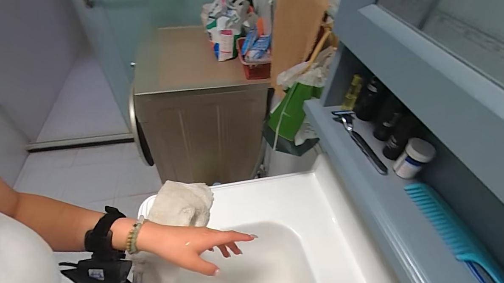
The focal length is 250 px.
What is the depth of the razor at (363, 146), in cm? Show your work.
Edges: (333, 110), (387, 174)
Real span parallel to the image plane ≈ 13.7 cm
Span in the image = √((387 - 333)² + (174 - 110)²) = 84 px
Depth = focal length · real span / span in the image = 250 · 13.7 / 84 = 40.8 cm
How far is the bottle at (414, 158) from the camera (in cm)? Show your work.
Edges: (426, 141), (402, 178)
Real span parallel to the image plane ≈ 6.4 cm
Span in the image = √((426 - 402)² + (178 - 141)²) = 44 px
Depth = focal length · real span / span in the image = 250 · 6.4 / 44 = 36.4 cm
